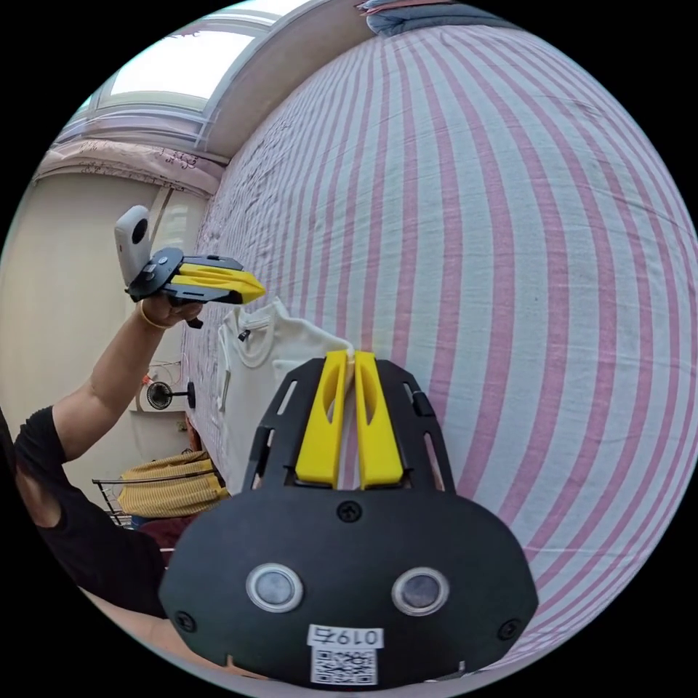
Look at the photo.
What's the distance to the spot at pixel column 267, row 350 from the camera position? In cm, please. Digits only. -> 37.7
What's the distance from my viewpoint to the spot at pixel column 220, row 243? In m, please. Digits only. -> 0.842
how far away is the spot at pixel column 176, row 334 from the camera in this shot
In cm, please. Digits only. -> 156.3
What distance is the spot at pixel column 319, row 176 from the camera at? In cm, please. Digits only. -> 28.3
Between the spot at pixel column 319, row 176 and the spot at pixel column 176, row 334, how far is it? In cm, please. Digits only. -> 211.8
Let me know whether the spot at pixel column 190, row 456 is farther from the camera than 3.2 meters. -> No.
